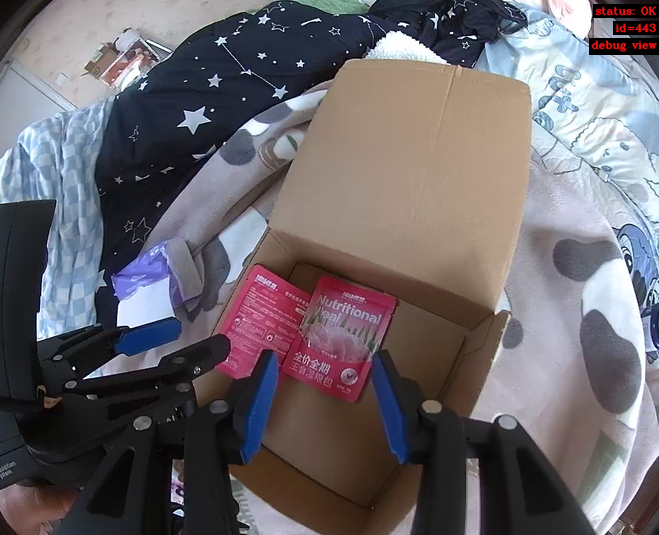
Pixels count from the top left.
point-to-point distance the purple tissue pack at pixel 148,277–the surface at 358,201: 31.1 centimeters
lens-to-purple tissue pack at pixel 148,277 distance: 31.7 centimeters
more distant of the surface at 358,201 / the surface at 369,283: The surface at 369,283
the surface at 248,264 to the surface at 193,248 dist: 16.2 centimeters
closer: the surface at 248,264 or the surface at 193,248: The surface at 248,264
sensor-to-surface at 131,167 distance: 30.7 centimeters
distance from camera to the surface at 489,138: 17.5 centimeters
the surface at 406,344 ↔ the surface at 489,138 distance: 21.2 centimeters
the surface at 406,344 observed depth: 24.9 centimeters
